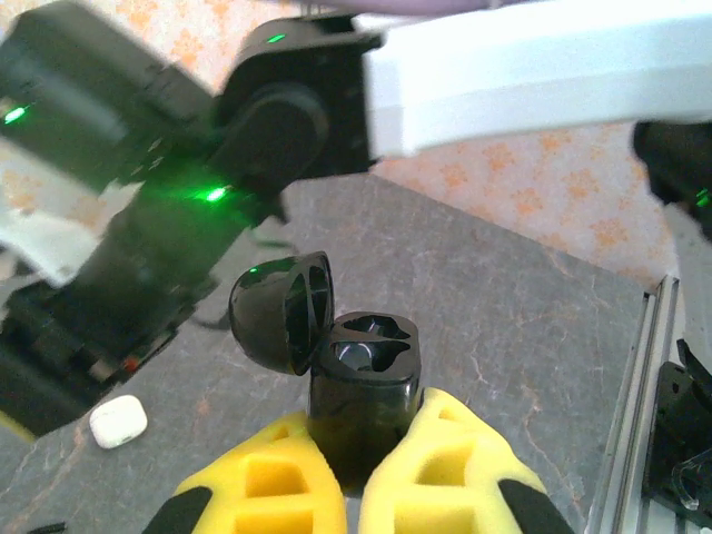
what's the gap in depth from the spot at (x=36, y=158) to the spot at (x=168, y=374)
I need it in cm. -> 28.1
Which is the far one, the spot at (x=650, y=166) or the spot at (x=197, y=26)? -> spot at (x=197, y=26)
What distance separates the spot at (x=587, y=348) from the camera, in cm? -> 56.1
